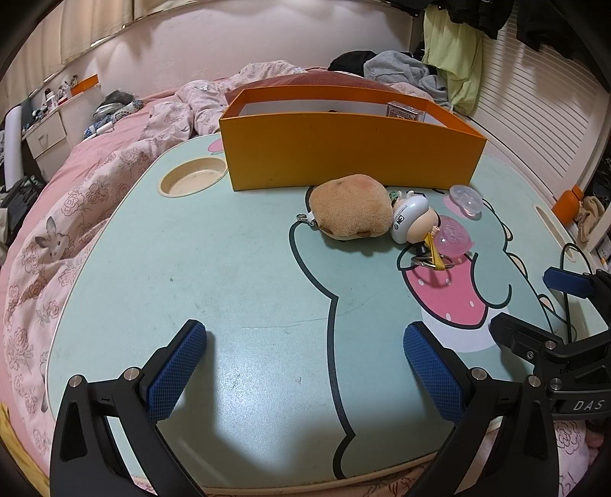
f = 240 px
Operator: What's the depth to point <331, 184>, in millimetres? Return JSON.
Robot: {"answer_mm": 146}
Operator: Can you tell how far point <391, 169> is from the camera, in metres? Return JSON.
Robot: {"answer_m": 0.182}
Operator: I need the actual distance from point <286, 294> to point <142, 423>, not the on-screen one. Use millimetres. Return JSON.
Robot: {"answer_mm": 97}
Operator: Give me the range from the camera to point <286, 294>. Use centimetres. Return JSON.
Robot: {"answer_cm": 12.8}
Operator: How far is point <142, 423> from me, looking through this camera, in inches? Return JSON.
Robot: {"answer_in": 1.6}
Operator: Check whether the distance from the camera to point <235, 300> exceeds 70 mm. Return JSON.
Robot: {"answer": true}
